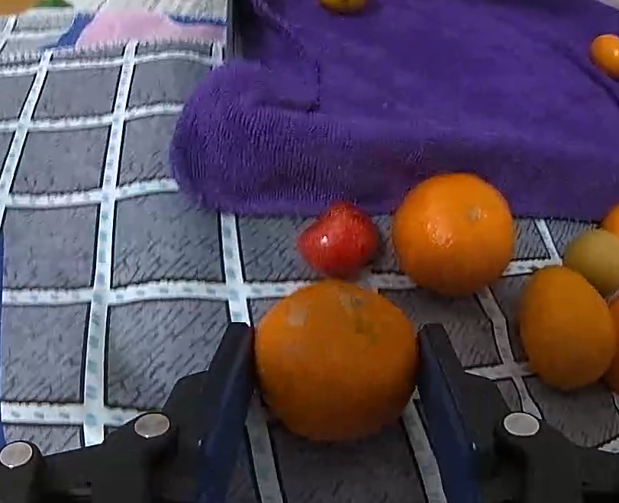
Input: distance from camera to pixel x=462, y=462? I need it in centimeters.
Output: 7.4 cm
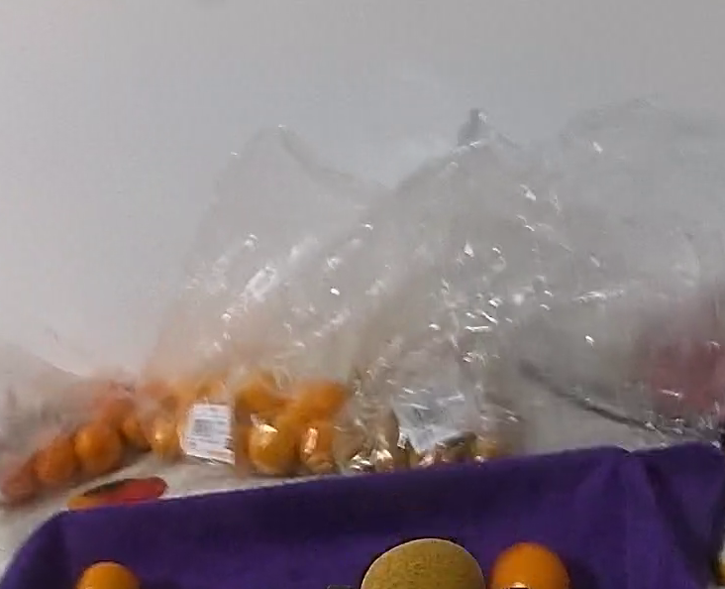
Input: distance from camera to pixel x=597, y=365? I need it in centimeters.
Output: 29.7 cm
